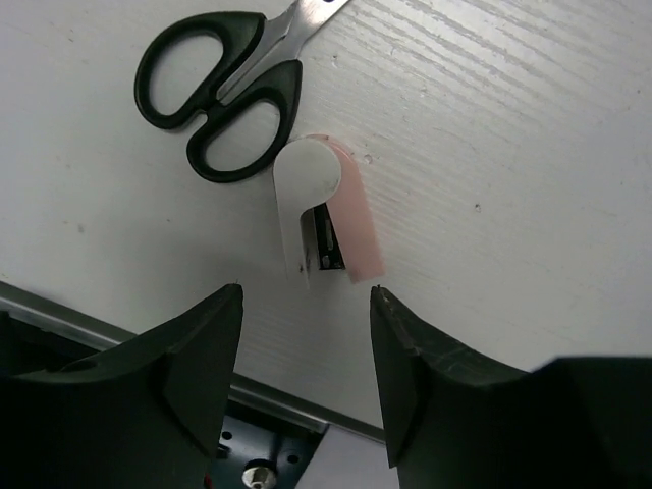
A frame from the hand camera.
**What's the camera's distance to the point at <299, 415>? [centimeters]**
~22.5 cm.

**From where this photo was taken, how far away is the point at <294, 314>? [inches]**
~8.0 in.

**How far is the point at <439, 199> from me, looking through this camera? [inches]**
~7.0 in.

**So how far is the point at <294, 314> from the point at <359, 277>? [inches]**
~1.9 in.

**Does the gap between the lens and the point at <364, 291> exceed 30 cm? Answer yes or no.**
No.

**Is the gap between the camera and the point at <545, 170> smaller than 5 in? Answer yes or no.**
No.

